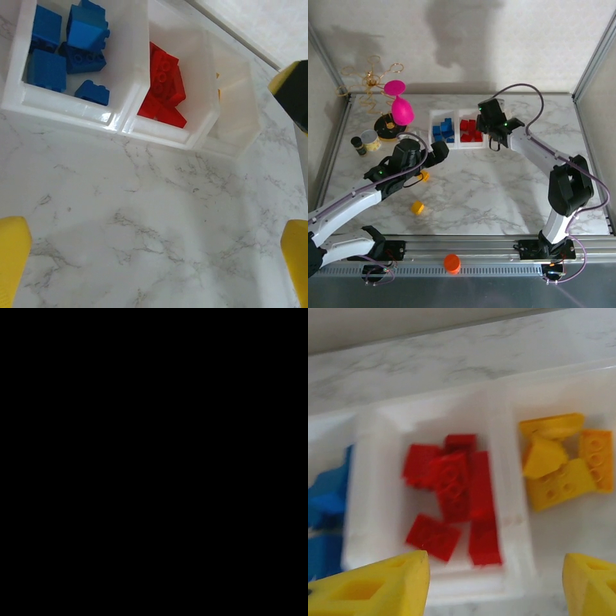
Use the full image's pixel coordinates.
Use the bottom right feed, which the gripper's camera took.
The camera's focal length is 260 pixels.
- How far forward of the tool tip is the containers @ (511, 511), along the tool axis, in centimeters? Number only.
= 8.5
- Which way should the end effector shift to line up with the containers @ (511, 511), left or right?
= right
